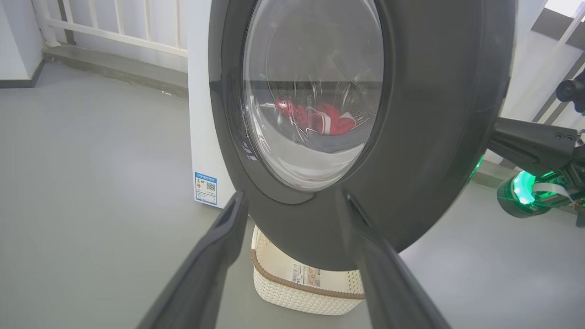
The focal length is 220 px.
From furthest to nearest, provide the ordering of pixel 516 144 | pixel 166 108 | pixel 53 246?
pixel 166 108 → pixel 53 246 → pixel 516 144

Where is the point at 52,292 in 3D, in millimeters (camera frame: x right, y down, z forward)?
(-537, 255, 459)

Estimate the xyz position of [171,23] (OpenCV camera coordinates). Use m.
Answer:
(-0.708, -0.897, 1.244)

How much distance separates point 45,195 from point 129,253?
1.244ft

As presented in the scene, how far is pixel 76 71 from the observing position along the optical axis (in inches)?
56.76

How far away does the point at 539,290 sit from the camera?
2.478 feet

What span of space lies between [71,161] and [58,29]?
1324 millimetres

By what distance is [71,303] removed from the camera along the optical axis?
1.488 feet

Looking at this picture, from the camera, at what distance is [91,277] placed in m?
0.50

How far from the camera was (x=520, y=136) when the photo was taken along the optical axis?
16.1 cm

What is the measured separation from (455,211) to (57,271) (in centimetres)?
145.5

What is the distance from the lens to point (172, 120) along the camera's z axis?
1.17 meters

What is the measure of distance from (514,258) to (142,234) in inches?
53.96

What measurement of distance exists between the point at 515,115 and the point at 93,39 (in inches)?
109.61

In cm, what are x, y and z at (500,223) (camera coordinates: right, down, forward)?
(101.7, 22.6, 105.3)

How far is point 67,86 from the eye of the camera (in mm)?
1251

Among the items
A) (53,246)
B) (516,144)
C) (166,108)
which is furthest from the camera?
(166,108)

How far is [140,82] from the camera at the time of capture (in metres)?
1.40

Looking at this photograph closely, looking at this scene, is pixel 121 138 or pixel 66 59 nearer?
pixel 121 138

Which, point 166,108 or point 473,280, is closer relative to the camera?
point 473,280

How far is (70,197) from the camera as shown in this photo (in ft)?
2.18

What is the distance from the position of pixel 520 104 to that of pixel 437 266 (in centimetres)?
127.5
